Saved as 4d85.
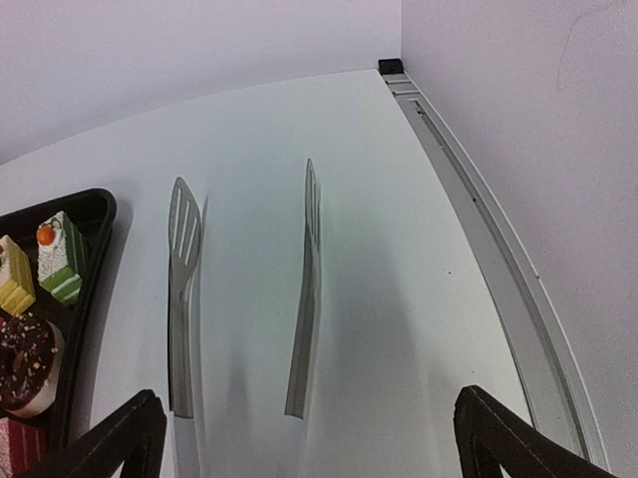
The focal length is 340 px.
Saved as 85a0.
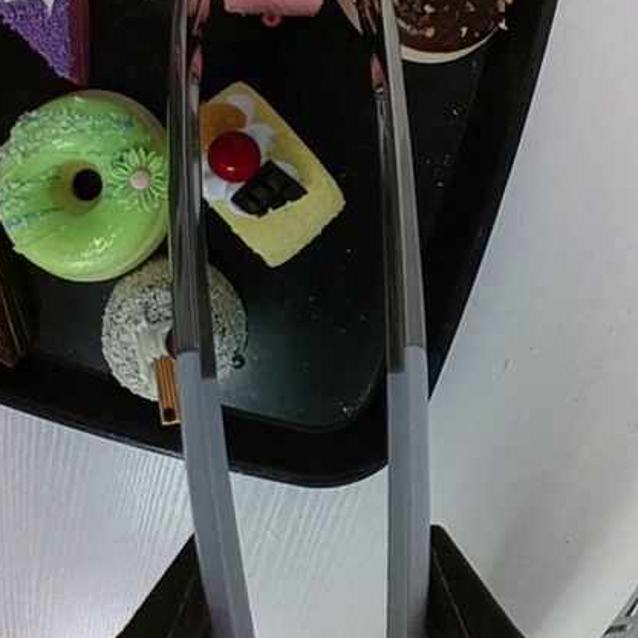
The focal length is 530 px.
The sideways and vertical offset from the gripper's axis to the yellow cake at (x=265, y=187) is 14 mm left and 49 mm up.
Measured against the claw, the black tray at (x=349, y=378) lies right.
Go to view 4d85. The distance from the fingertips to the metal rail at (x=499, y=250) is 171 mm.
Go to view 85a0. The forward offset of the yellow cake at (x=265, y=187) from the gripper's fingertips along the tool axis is 81 mm.
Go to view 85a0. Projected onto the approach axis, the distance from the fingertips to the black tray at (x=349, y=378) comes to 119 mm.
